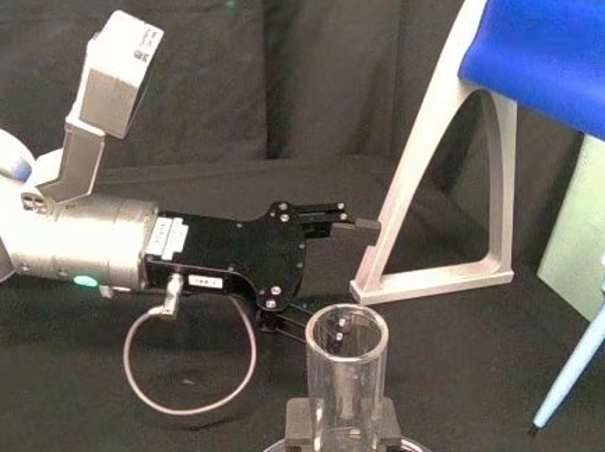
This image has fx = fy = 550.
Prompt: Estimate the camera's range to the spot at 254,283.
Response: About 329 millimeters

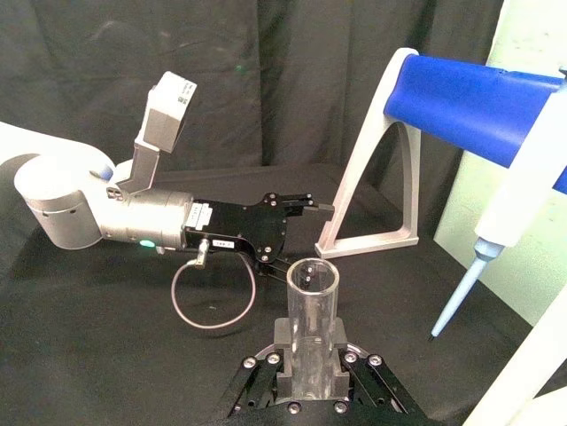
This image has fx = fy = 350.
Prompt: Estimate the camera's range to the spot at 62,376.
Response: About 321 millimeters

